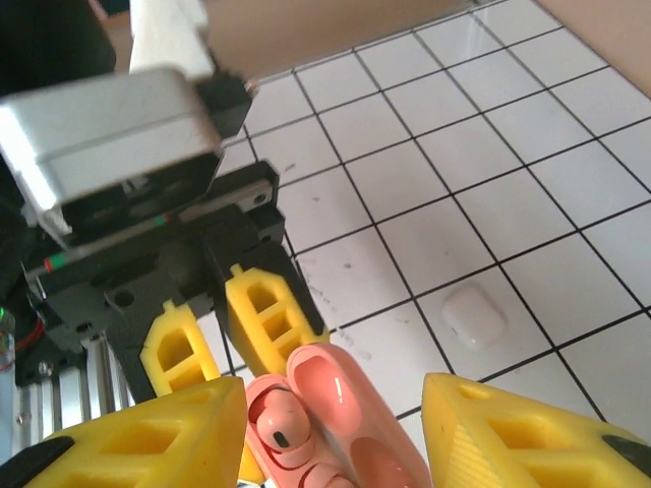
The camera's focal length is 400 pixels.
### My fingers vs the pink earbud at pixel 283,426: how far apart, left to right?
Left by 1.4 centimetres.

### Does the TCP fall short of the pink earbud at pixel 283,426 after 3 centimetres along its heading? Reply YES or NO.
NO.

